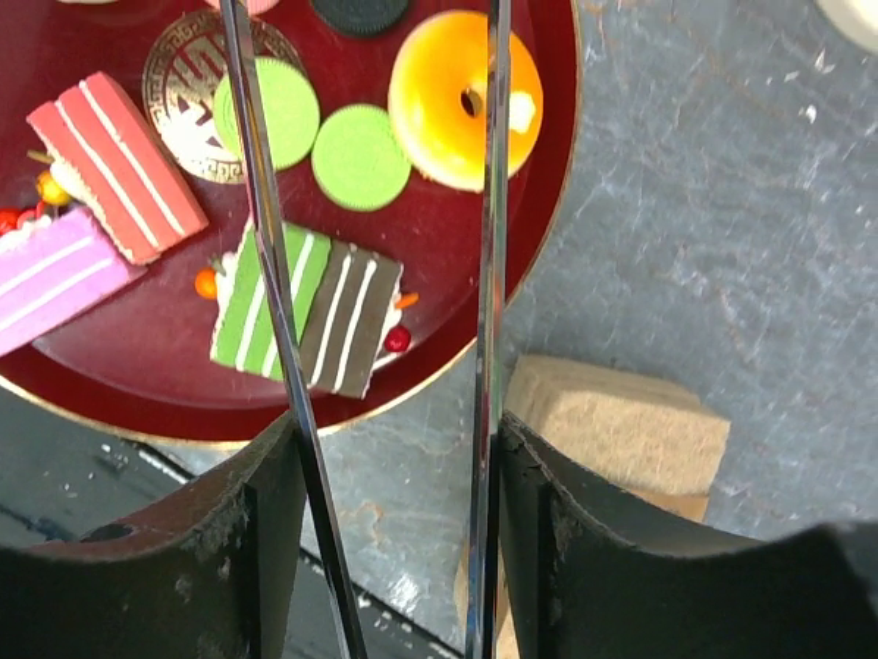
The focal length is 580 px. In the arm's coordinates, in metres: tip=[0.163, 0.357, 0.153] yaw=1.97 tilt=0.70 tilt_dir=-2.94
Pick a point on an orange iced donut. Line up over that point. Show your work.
Orange iced donut: pixel (439, 74)
Spot straight below the gripper: (358, 346)
Error right in the image ≈ 0.034 m
Error up in the image ≈ 0.112 m
Image right, in the arm's axes = (cos(yaw), sin(yaw)) = (cos(1.97), sin(1.97)) = (-0.389, 0.921)
Image up, in the arm's axes = (-sin(yaw), cos(yaw)) = (-0.921, -0.389)
Move = error right * image right + error up * image up = 0.034 * (-0.389, 0.921) + 0.112 * (-0.921, -0.389) = (-0.116, -0.012) m
New position = tip + move = (0.163, 0.357) + (-0.116, -0.012) = (0.047, 0.345) m
Length of the move = sqrt((-0.116)^2 + (-0.012)^2) = 0.117 m
Lined up already (within 0.02 m)? 0.117 >= 0.02, so no
